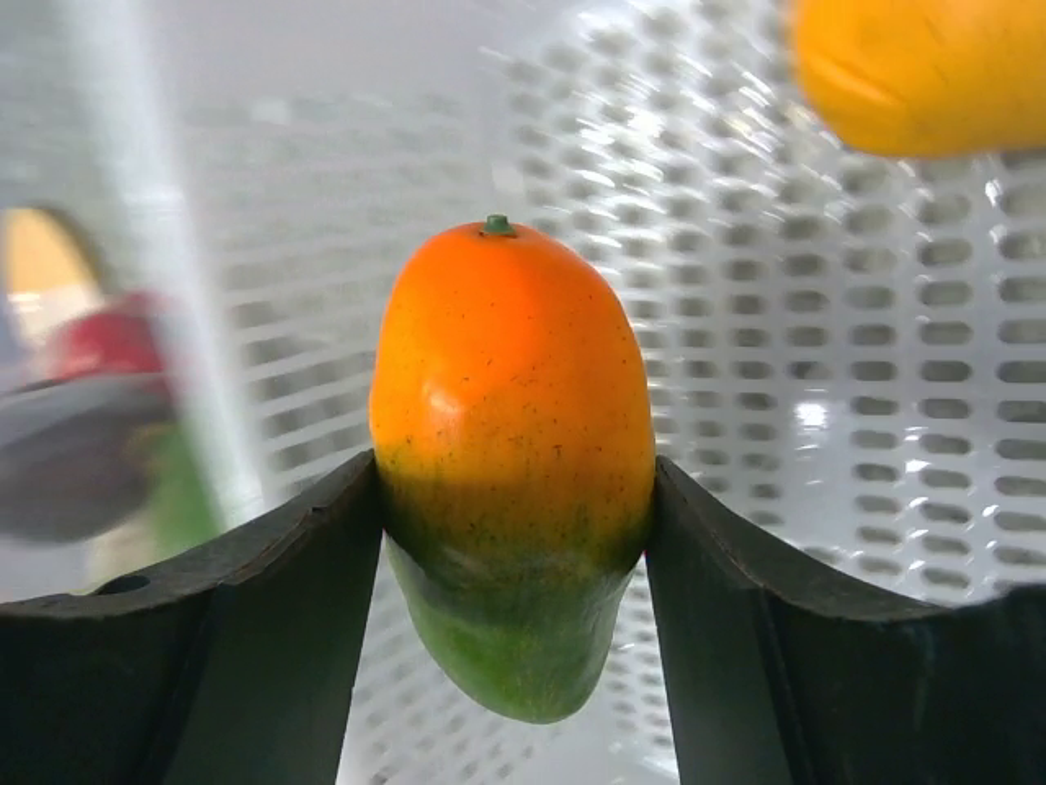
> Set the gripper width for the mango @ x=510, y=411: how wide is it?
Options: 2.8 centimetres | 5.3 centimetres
5.3 centimetres
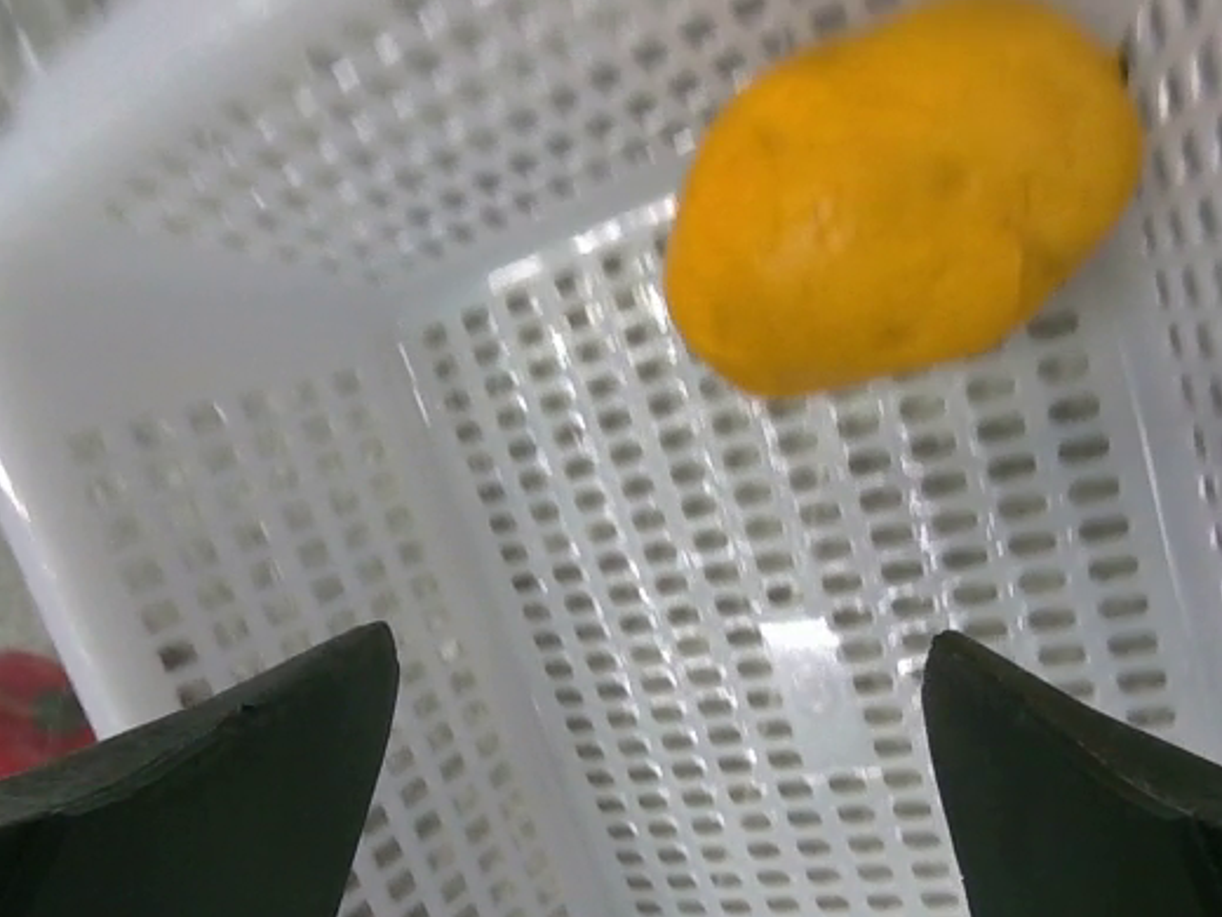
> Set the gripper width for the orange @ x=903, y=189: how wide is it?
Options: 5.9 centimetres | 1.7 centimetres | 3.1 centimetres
5.9 centimetres
